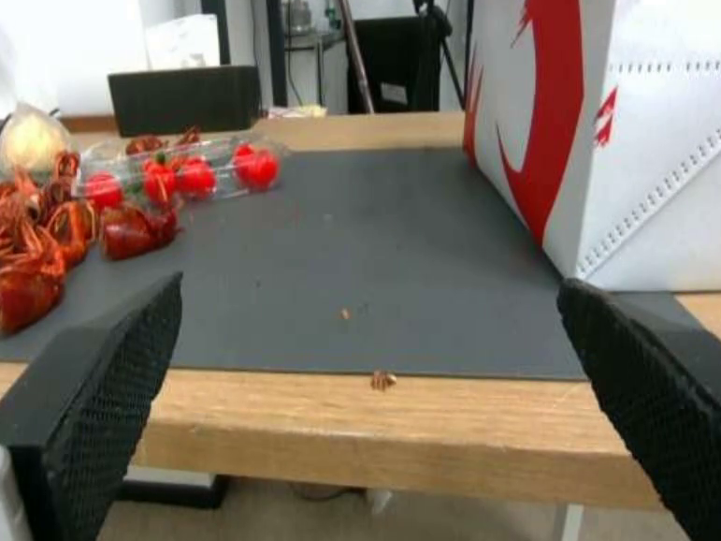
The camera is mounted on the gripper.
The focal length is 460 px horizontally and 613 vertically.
Checking the spot at <211, 223> against the spot at <98, 258>, the one with less depth is the spot at <98, 258>.
The Euclidean distance from the spot at <167, 39> to the spot at <444, 374> measures 71.6 centimeters.
Between the spot at <694, 129> and the spot at <167, 39>, the object deeper in the scene is the spot at <167, 39>.
From the viewpoint of this photo, the spot at <189, 506> is 122.0 centimeters away.
The camera sees the spot at <522, 324> at a depth of 25.5 centimeters.
The range from the camera to the spot at <444, 374> is 22.5 centimeters.
